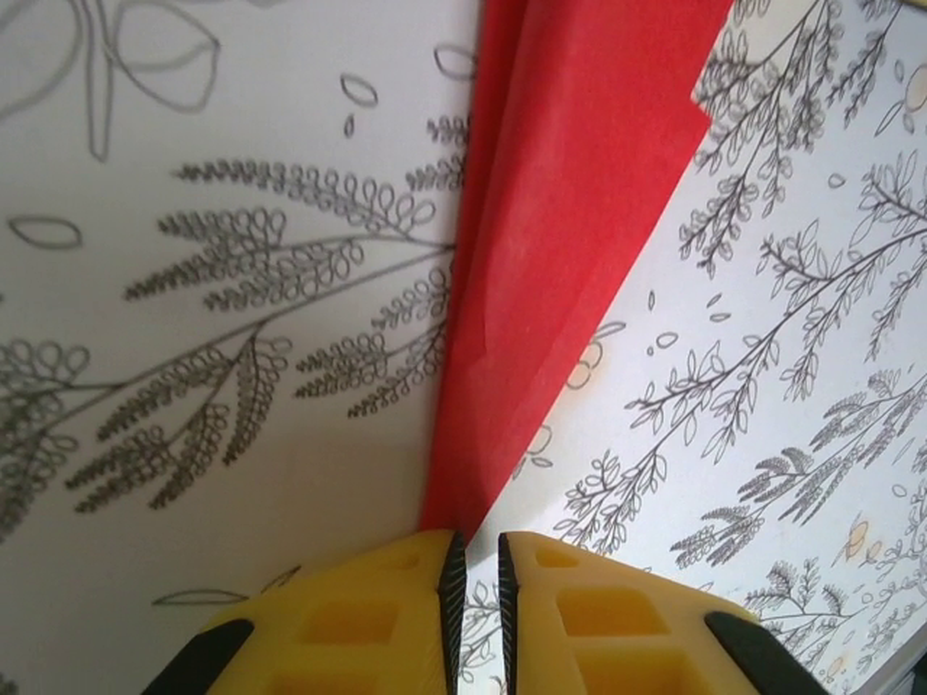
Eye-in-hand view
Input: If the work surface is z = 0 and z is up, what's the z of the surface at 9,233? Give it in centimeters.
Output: Its height is 0.0 cm.
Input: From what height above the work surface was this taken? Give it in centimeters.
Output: It's 6.7 cm up.
